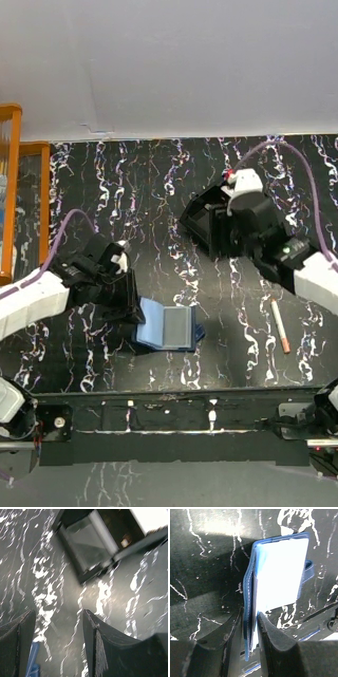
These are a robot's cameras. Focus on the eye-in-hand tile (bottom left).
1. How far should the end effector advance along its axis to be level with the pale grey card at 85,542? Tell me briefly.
0.172 m or so.
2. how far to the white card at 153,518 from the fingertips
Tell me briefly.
Close to 0.208 m.
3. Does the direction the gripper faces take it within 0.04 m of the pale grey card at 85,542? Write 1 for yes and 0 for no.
0
